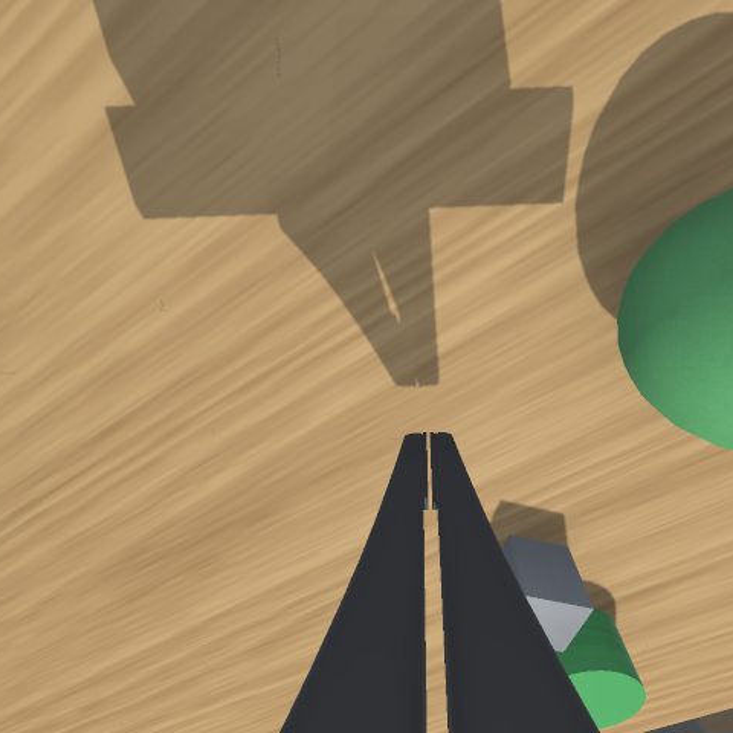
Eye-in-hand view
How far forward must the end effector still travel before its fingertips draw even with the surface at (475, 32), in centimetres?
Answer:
1.7 centimetres.
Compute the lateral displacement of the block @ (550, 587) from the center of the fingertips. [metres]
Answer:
0.049 metres right.
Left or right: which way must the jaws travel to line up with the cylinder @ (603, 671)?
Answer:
right
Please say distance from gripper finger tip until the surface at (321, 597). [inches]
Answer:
Around 4.7 inches to the surface at (321, 597).
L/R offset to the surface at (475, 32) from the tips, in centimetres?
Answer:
Best guess: 1.1 centimetres right.
